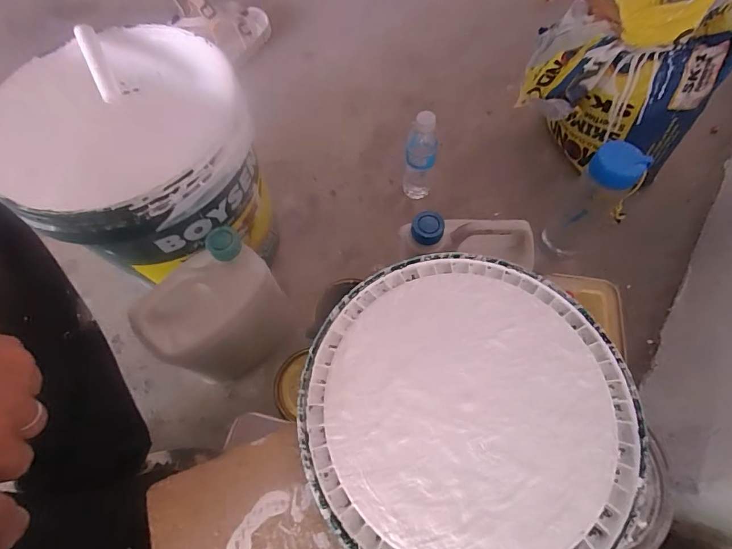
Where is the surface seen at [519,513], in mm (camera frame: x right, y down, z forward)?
(127, 198, 328)

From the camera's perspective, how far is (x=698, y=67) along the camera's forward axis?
0.63m

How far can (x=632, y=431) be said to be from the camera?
359 millimetres

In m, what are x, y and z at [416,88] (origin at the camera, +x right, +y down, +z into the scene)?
(0.125, -0.457, 0.974)

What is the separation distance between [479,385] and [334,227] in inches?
19.24

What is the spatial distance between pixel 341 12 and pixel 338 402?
4.741ft

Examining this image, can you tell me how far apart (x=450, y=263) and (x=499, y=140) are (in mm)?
605

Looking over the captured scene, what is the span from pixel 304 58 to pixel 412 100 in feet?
1.17

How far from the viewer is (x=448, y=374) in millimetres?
384

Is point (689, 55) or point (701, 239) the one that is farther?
point (701, 239)

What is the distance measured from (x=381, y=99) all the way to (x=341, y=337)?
2.581 feet

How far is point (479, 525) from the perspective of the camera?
32.4 centimetres

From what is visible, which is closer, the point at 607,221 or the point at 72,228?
the point at 72,228

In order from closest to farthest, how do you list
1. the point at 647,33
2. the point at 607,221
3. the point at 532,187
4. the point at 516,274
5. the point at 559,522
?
1. the point at 559,522
2. the point at 516,274
3. the point at 647,33
4. the point at 607,221
5. the point at 532,187

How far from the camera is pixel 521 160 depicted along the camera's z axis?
0.90 meters

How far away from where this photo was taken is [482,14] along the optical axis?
1.27 m

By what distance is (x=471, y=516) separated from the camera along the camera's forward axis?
32.7 centimetres

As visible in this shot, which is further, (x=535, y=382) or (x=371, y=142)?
(x=371, y=142)

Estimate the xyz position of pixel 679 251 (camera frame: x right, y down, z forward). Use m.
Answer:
(0.600, -0.044, 0.759)

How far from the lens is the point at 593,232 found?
0.78 m

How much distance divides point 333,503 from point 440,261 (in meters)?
0.26

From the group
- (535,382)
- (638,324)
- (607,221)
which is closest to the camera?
(535,382)

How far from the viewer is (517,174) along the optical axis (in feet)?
2.97
